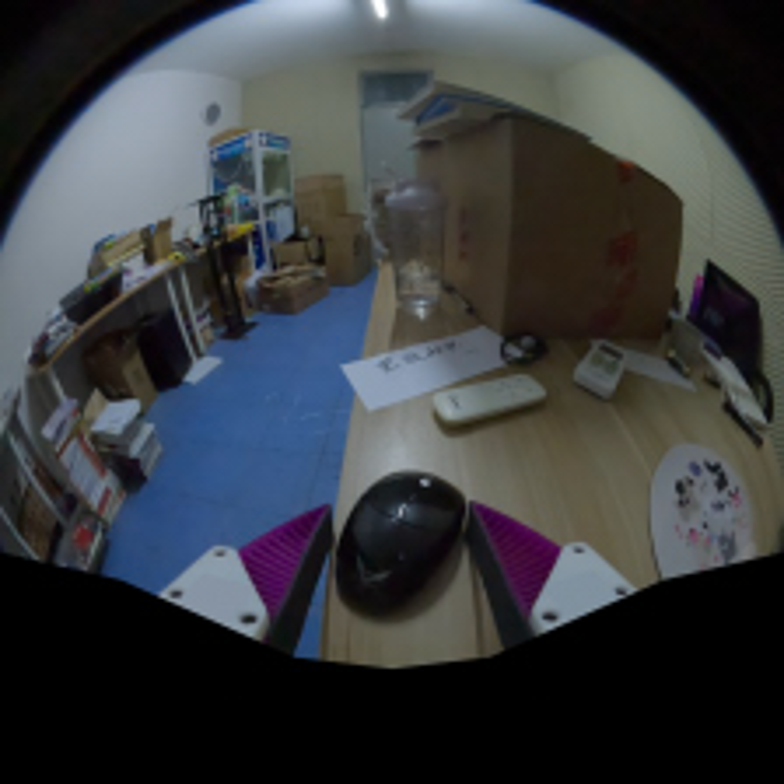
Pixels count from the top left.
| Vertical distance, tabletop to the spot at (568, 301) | 0.06 metres |
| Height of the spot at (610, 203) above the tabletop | 0.22 metres |
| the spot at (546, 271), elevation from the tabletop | 0.10 metres |
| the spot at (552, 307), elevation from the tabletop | 0.05 metres |
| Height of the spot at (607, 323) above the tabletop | 0.03 metres |
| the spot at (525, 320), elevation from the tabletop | 0.03 metres |
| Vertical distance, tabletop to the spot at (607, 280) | 0.10 metres |
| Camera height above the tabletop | 0.20 metres |
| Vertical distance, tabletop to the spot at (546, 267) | 0.11 metres |
